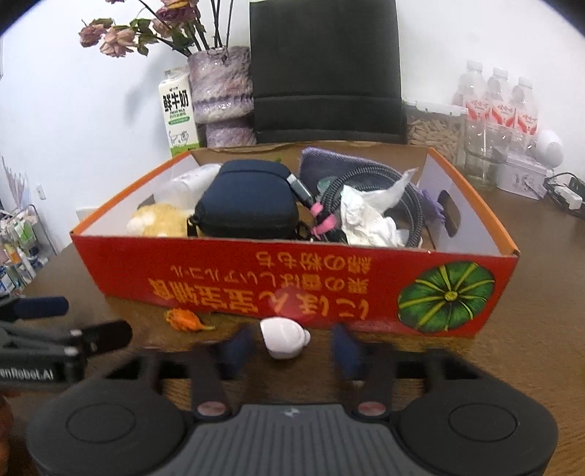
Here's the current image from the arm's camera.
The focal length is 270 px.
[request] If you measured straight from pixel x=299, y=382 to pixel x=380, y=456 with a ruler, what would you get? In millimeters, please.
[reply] 113 mm
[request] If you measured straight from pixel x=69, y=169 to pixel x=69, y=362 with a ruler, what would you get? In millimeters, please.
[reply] 1185 mm
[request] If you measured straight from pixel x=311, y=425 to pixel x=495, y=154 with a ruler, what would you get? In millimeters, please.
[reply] 491 mm
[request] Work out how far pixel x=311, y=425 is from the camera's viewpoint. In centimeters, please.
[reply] 5.1 cm
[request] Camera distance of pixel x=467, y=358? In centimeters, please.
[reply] 14.5 cm
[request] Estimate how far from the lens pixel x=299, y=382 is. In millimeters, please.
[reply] 148 mm
